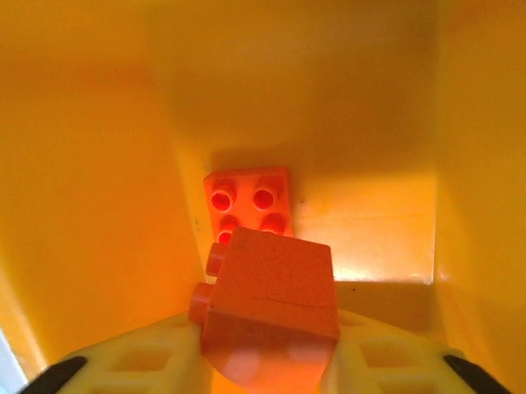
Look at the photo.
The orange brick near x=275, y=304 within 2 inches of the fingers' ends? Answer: Yes.
